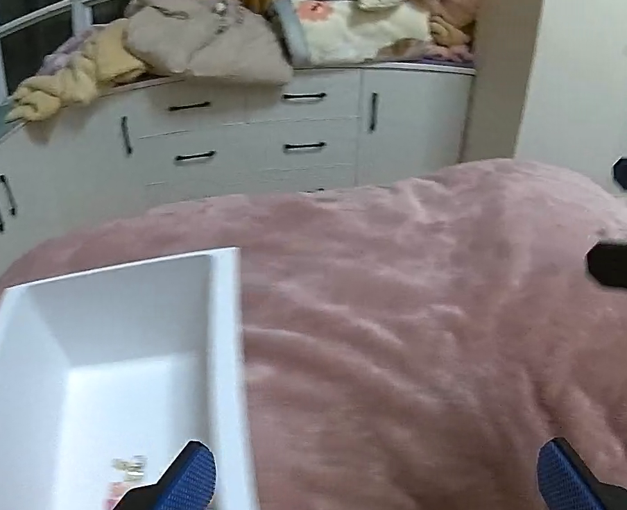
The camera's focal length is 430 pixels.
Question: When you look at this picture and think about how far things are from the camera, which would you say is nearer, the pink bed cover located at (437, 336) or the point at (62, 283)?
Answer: point at (62, 283)

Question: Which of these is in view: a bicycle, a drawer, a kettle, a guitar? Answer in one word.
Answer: Drawer

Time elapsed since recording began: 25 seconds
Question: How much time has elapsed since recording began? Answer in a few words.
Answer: 25 seconds

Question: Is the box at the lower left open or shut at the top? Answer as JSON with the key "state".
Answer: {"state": "open"}

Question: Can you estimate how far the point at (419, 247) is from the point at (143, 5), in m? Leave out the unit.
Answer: 1.339

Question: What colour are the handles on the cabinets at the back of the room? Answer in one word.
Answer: Black

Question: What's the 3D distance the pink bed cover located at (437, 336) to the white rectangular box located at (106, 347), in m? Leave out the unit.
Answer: 0.276

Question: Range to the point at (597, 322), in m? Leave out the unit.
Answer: 0.315

